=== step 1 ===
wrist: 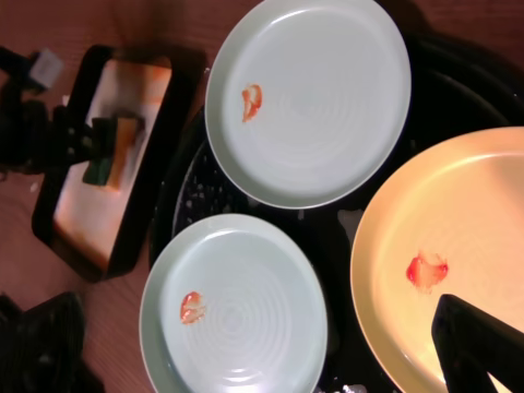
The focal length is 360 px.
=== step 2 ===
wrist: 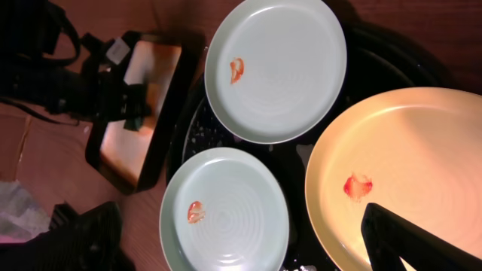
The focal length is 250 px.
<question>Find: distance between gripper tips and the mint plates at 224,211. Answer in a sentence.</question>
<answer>The gap between the jaw tips and the mint plates at 224,211 is about 240 mm.</answer>
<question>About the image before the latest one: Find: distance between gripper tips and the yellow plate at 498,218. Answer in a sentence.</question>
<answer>The straight-line distance between the gripper tips and the yellow plate at 498,218 is 203 mm.</answer>
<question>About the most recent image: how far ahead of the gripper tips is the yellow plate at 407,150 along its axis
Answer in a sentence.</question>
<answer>In the gripper's forward direction, the gap from the tips to the yellow plate at 407,150 measures 126 mm.</answer>
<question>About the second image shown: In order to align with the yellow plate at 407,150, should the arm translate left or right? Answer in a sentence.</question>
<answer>Relative to the end effector, the yellow plate at 407,150 falls on the right.</answer>
